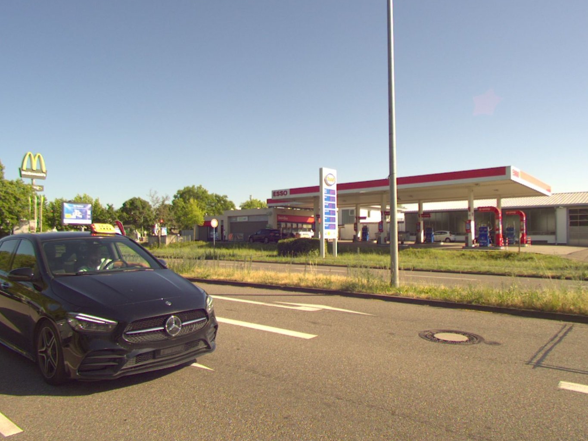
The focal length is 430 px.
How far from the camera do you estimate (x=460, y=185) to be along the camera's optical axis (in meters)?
35.5

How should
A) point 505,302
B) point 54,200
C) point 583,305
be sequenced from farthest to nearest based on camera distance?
1. point 54,200
2. point 505,302
3. point 583,305

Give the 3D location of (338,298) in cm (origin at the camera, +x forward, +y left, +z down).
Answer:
(965, -99, 169)

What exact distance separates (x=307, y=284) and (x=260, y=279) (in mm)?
1650

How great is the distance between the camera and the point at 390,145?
999cm

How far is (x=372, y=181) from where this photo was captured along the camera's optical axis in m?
38.3

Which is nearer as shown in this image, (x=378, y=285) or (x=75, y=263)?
(x=75, y=263)

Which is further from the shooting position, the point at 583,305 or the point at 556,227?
the point at 556,227

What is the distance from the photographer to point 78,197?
6948 centimetres

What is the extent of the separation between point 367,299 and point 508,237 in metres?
38.2

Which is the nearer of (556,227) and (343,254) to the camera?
(343,254)

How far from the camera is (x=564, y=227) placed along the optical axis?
49.5 metres

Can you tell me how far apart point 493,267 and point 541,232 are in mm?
36287

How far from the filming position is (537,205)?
167ft

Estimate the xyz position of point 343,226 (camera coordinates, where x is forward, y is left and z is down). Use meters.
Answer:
(67.43, -7.78, 0.95)

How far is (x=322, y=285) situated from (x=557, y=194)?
59120mm

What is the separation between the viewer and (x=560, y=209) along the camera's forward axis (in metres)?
49.8

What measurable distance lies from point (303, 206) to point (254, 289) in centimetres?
4373

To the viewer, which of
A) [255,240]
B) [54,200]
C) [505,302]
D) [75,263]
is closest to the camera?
[75,263]

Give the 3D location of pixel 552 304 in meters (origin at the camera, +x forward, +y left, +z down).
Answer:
(7.61, -4.46, 1.41)

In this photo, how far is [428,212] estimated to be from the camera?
5885 cm

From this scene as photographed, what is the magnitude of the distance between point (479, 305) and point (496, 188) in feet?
109

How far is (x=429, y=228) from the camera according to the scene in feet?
156
